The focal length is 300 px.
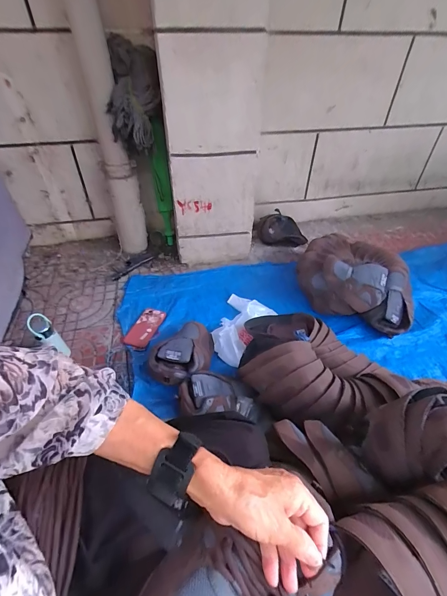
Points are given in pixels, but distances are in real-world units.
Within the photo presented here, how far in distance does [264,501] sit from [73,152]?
137.1 cm

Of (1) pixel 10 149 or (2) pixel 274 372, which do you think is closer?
(2) pixel 274 372

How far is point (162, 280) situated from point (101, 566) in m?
0.950

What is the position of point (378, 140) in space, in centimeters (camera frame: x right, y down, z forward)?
(69.8, -70.8, 132.5)

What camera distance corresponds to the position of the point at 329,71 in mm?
1075

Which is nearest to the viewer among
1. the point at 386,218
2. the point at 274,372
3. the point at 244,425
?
the point at 244,425

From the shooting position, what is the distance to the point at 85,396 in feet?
0.881

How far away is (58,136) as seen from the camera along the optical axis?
1133 mm

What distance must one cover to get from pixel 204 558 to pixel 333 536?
0.146m

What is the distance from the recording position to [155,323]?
1025mm

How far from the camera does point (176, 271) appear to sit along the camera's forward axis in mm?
1279

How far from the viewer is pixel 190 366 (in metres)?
0.789

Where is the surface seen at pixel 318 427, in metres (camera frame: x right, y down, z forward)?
(0.173, 0.236, 0.543)

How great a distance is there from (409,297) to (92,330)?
1.089m

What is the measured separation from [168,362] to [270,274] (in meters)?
0.550

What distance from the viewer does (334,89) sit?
1128 mm

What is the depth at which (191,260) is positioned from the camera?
126.9cm

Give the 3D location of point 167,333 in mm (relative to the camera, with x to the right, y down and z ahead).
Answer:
(-192, 121, 1023)

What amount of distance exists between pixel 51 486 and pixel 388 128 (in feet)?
5.353

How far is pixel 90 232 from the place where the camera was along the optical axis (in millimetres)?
1406

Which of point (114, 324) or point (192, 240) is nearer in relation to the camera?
point (114, 324)

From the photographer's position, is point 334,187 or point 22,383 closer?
point 22,383

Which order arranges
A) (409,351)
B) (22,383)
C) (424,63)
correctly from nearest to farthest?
(22,383)
(409,351)
(424,63)
